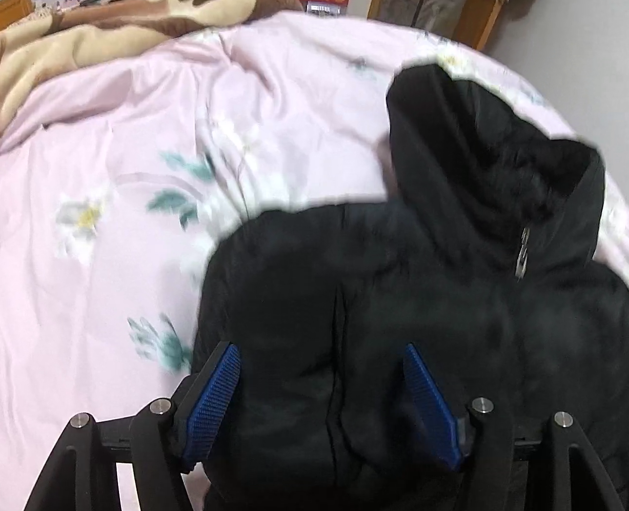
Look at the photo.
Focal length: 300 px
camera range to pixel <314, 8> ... 1698 millimeters
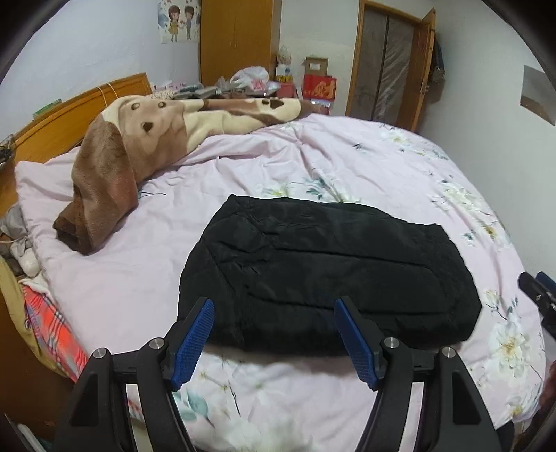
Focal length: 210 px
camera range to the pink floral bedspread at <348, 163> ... 668 millimeters
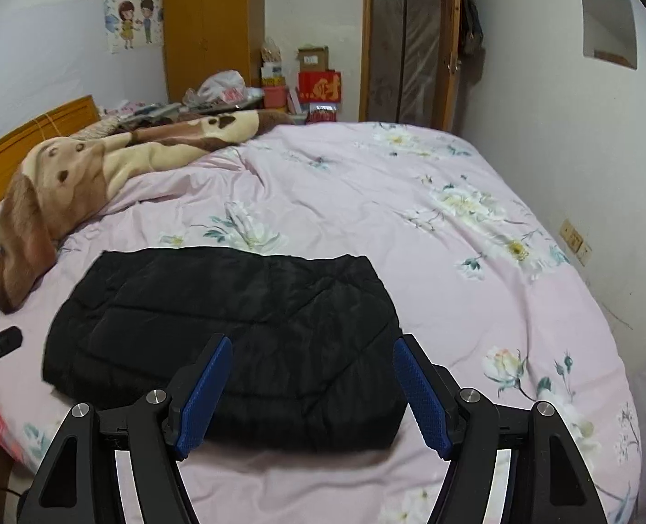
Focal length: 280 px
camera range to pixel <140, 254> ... 383 millimeters
